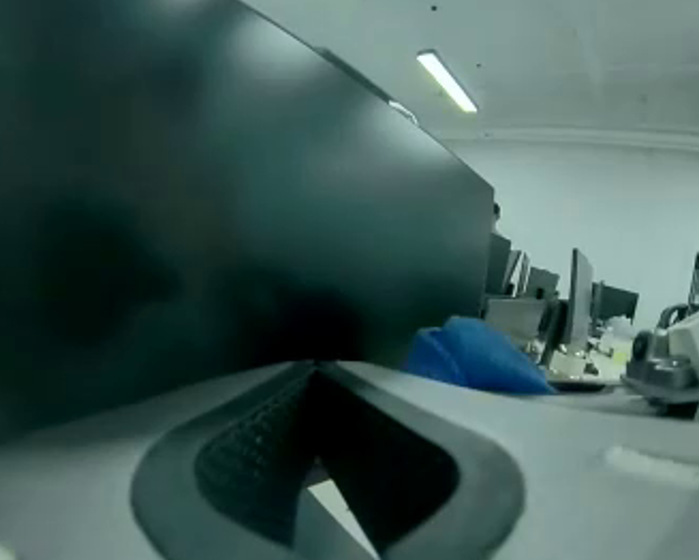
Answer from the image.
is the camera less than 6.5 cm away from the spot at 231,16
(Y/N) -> N
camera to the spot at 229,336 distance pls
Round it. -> 20 cm
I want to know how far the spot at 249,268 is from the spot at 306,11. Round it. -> 359 cm
